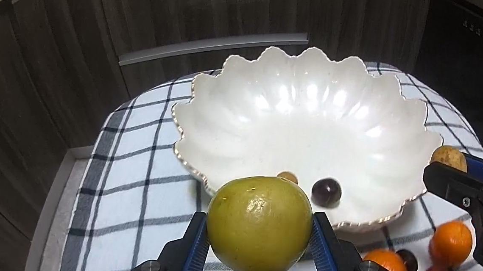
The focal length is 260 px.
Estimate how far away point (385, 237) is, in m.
0.22
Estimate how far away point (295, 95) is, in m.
0.35
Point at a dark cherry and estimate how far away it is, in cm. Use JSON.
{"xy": [326, 192], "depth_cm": 22.9}
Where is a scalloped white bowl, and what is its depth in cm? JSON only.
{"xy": [308, 115], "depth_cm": 34.1}
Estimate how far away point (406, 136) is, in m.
0.26
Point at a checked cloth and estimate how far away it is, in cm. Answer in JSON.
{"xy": [138, 199], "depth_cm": 25.3}
